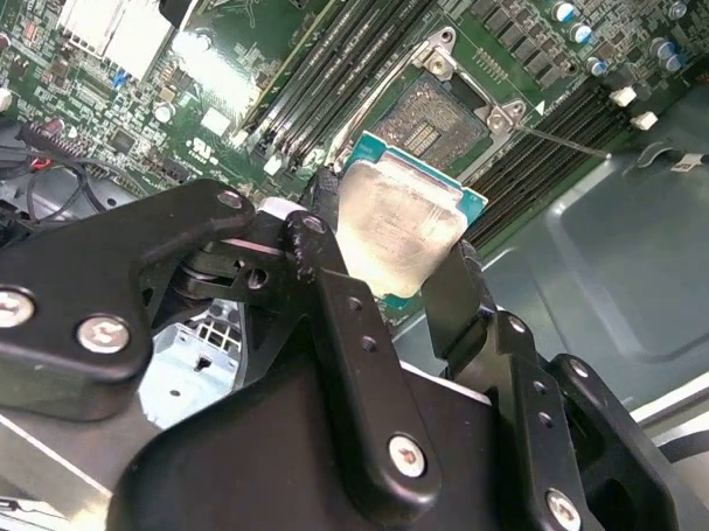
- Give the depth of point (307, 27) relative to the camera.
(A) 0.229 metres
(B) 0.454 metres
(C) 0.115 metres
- (A) 0.229 metres
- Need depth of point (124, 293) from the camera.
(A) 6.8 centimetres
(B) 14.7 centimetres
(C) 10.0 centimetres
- (A) 6.8 centimetres
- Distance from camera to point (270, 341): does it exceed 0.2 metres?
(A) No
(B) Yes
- (A) No
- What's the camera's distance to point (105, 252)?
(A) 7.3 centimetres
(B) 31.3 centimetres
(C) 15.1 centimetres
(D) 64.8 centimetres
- (A) 7.3 centimetres
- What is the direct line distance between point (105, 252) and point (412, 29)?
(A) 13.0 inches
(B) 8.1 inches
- (B) 8.1 inches
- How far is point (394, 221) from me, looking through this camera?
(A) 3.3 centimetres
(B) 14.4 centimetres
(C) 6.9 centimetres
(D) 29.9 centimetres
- (B) 14.4 centimetres
